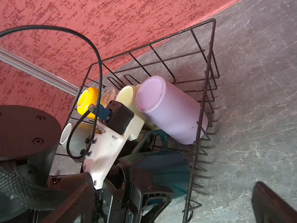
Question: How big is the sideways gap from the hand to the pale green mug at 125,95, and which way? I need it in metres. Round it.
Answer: 0.09 to the left

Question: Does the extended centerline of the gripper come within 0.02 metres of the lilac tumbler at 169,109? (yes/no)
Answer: no

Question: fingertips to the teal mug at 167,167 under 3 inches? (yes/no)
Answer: no

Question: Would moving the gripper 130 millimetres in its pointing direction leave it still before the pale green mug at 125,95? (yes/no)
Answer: yes

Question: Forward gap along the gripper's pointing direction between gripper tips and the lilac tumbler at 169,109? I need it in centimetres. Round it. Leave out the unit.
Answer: 15

